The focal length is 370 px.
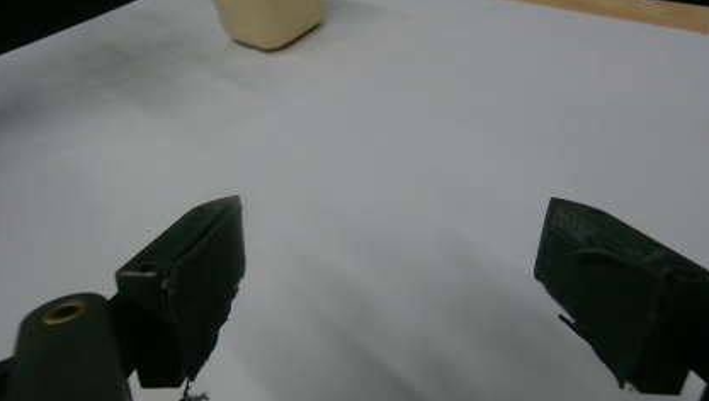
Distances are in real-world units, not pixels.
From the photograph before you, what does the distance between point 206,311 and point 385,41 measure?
0.32 metres

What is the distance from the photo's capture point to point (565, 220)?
0.272 ft

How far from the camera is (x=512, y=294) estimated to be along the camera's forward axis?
169mm

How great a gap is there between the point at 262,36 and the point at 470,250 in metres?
0.27

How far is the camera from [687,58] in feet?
0.87

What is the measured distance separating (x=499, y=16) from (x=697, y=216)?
0.24m

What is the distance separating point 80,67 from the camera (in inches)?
15.21

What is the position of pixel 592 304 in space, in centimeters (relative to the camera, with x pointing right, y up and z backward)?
(4.9, -2.2, -7.6)

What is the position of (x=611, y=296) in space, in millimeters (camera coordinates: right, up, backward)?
(50, -19, -71)

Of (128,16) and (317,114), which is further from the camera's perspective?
(128,16)

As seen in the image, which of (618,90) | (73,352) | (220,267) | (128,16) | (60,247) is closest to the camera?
(73,352)

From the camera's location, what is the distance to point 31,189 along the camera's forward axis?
26.5 centimetres

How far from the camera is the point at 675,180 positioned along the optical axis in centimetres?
19.7

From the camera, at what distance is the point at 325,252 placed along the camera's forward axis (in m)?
0.20

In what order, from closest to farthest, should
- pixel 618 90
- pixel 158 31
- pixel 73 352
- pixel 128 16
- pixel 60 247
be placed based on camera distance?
pixel 73 352 → pixel 60 247 → pixel 618 90 → pixel 158 31 → pixel 128 16

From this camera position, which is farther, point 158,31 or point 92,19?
point 92,19

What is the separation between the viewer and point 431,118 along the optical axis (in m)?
0.26

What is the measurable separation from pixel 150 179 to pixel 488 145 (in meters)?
0.23

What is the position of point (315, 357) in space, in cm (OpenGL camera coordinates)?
(-1.7, -6.9, -16.2)

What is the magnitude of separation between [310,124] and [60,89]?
27.8 cm

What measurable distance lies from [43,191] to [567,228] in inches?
12.76

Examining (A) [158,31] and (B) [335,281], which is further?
(A) [158,31]

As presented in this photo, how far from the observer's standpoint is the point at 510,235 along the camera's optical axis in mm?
189
